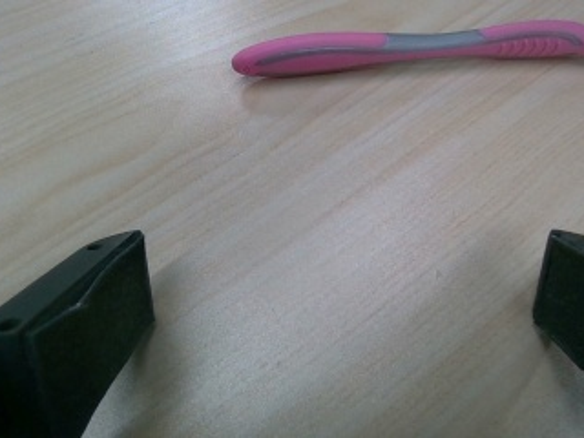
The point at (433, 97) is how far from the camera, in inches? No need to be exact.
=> About 5 in
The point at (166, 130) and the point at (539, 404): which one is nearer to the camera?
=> The point at (539, 404)
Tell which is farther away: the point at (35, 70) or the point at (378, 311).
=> The point at (35, 70)
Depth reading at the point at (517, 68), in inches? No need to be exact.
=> About 5 in
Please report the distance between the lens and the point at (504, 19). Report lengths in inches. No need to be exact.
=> About 6 in
